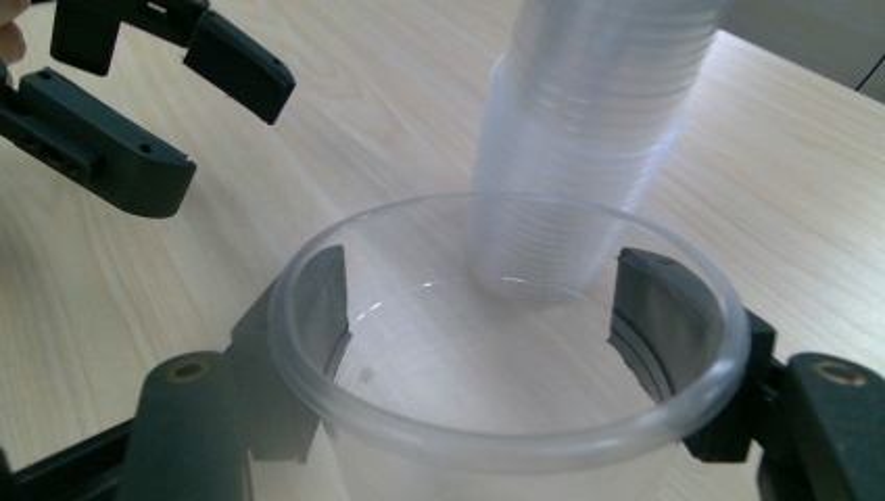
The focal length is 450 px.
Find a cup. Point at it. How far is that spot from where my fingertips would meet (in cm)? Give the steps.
Where the fingertips would meet: at (477, 285), depth ≈ 11.2 cm
Cup: at (476, 397), depth ≈ 18.4 cm
Forward = object depth − fingertip depth = 18.4 − 11.2 = 7.2 cm
Right of the fingertips ≈ 0.6 cm
Down from the fingertips ≈ 5.1 cm
Straight-line distance = √(forward² + right² + down²) = √(7.2² + 0.6² + 5.1²) = 8.8 cm
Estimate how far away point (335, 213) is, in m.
0.240
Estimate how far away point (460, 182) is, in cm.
26.2
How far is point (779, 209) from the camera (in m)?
0.269
